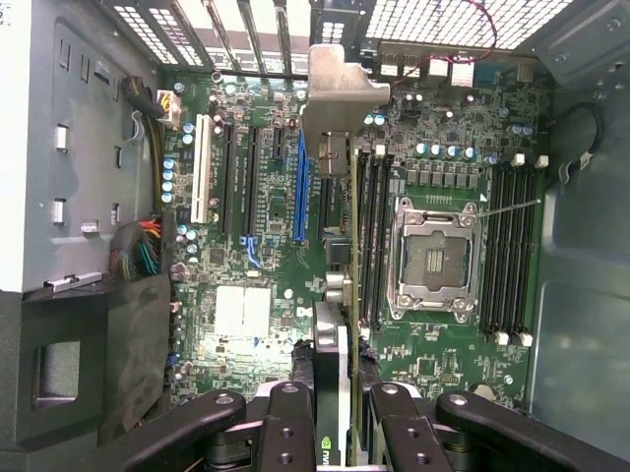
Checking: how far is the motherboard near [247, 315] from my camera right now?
322 millimeters
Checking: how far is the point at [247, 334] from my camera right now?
323 millimeters
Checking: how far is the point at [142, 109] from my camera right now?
262 millimeters
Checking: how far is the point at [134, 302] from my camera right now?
241 millimeters
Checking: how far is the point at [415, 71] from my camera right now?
307 millimeters
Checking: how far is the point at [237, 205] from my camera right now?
322 millimeters
